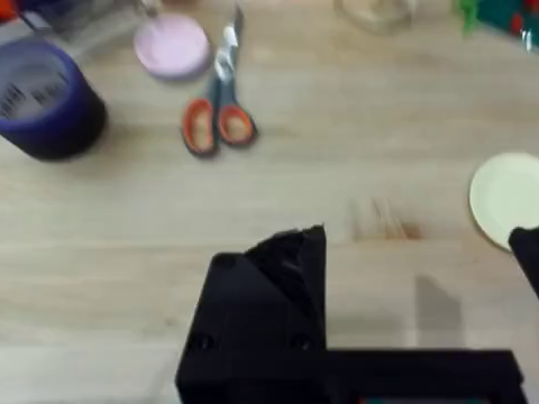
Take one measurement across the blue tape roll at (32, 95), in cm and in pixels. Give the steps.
True span ≈ 9.7 cm
Edge pixels: (8, 141), (70, 57)
Apparent span = √((70 − 8)² + (141 − 57)²) = 104 px
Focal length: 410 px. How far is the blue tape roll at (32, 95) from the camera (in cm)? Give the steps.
Depth = focal length × true span ÷ apparent span = 410 × 9.7 ÷ 104 = 38.2 cm
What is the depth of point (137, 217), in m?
0.415
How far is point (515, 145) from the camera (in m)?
0.468
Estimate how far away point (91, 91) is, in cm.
41.7
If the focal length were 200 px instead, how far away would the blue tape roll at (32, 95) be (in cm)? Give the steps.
Depth = focal length × true span ÷ apparent span = 200 × 9.7 ÷ 104 = 18.7 cm
